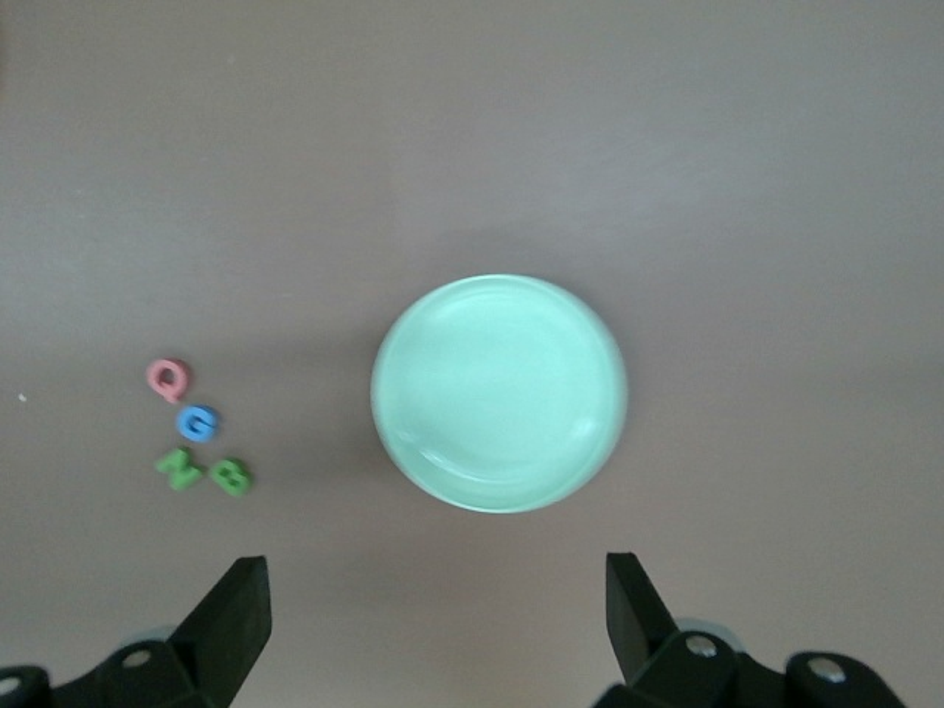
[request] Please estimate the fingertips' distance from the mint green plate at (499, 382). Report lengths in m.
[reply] 0.321 m.
